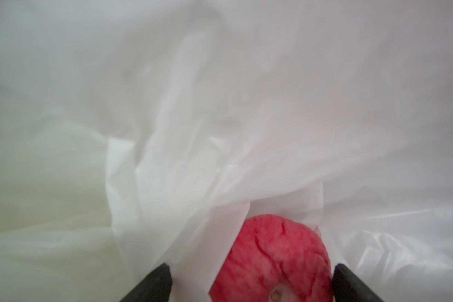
Operator: Within the frame, could more equal-width items be lined up side by side to the right of the white plastic bag @ (324, 114) than to its left?
Robot: no
Operator: Suppose a camera move to centre the white plastic bag @ (324, 114) is too large. Which side of centre will the white plastic bag @ (324, 114) end up on, left or right?
Robot: left
